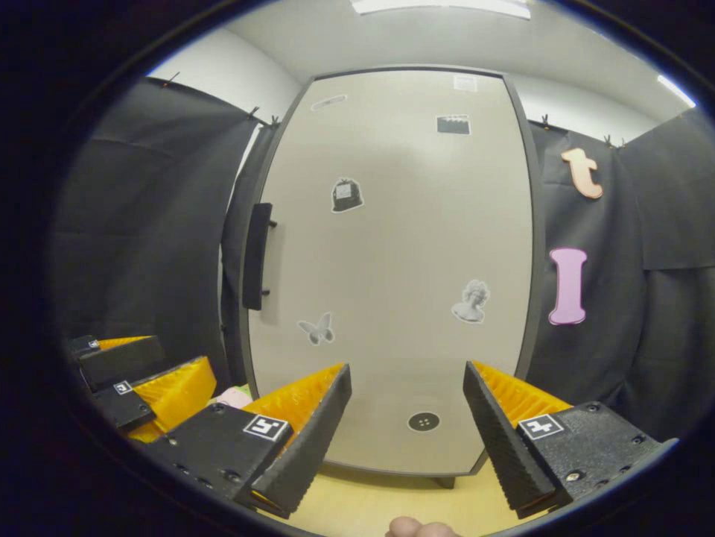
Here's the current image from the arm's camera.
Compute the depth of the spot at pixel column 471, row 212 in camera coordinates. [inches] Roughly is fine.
It's 8 in away.
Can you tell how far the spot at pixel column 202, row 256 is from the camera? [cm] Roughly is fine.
About 74 cm.
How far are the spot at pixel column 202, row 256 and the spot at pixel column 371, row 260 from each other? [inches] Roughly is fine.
Straight line: 30 in.
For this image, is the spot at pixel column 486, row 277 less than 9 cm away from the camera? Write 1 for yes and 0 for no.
0
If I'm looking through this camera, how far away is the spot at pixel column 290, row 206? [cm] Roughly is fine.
Somewhere near 28 cm.
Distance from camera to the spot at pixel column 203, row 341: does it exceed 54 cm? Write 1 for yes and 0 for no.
1
